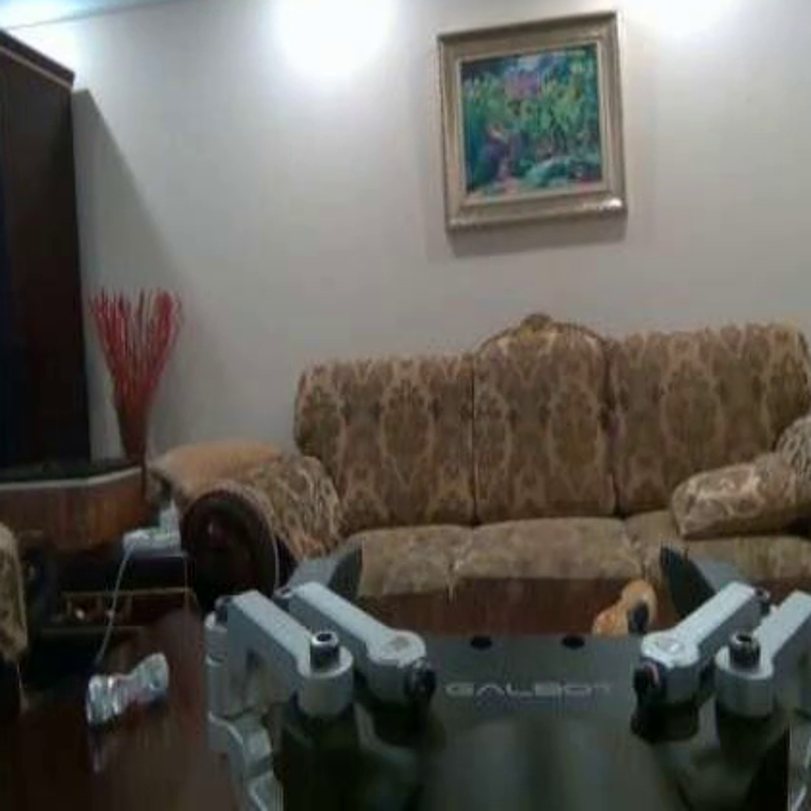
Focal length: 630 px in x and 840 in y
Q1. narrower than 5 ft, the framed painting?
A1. yes

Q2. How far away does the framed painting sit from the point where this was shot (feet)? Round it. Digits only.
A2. 9

